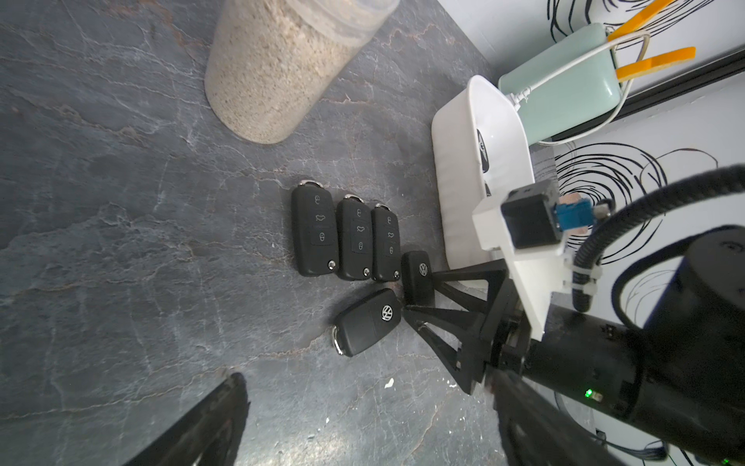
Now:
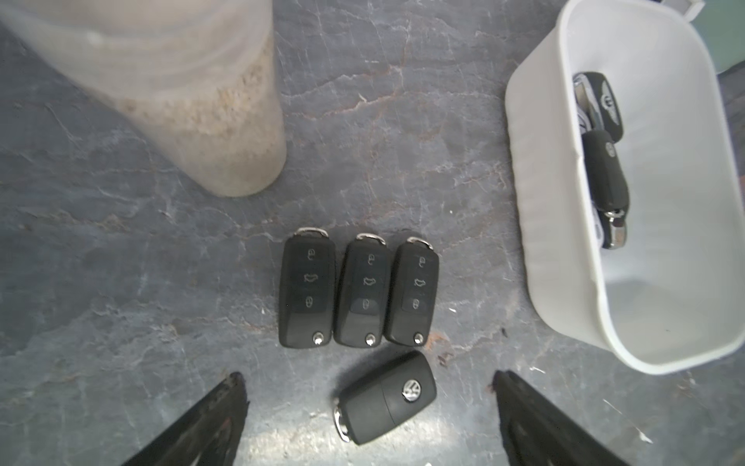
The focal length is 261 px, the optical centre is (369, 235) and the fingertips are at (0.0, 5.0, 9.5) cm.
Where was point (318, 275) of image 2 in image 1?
[325, 216]
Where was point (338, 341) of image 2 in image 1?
[340, 274]
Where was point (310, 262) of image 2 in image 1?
[317, 205]
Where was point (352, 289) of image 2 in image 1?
[350, 233]
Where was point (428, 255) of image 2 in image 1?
[392, 216]
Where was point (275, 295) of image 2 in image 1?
[284, 233]
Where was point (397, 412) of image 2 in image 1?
[378, 328]
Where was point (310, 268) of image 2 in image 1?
[319, 210]
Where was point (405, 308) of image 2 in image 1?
[384, 253]
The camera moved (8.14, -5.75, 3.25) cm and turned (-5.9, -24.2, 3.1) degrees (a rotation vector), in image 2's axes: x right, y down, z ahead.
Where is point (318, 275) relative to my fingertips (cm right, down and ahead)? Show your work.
Match in image 1: (325, 216)
Lens distortion: small
Without the rotation = (325, 216) rotated by (5.9, 24.2, -3.1) degrees = (436, 187)
Shift in x = 436 - 318 = 118 px
Pixels from centre = 436 - 369 = 67 px
Depth = (focal length * move right - pixels from centre * move ahead) / shift = (261 * 8.14 - 67 * 3.25) / 118 = (2124.54 - 217.75) / 118 = 1906.79 / 118 = 16.2 cm
Right of the camera: about -3.2 cm
Down from the camera: about 2.3 cm
From the fingertips = (right, down, depth) - fingertips = (-3.2, 2.3, 16.2) - (0.0, 5.0, 9.5) = (-3.2, -2.7, 6.7) cm
Between the fingers? no
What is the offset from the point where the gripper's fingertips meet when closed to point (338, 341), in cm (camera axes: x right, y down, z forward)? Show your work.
Match in image 1: (340, 274)
Lens distortion: small
Without the rotation = (340, 274) rotated by (5.9, 24.2, -3.1) degrees = (454, 246)
Shift in x = 454 - 338 = 116 px
Pixels from centre = 454 - 369 = 85 px
Depth = (focal length * move right - pixels from centre * move ahead) / shift = (261 * 8.14 - 85 * 3.25) / 116 = (2124.54 - 276.25) / 116 = 1848.29 / 116 = 15.9 cm
Right of the camera: about -1.9 cm
Down from the camera: about 6.1 cm
From the fingertips = (right, down, depth) - fingertips = (-1.9, 6.1, 15.9) - (0.0, 5.0, 9.5) = (-1.9, 1.1, 6.4) cm
Between the fingers? no
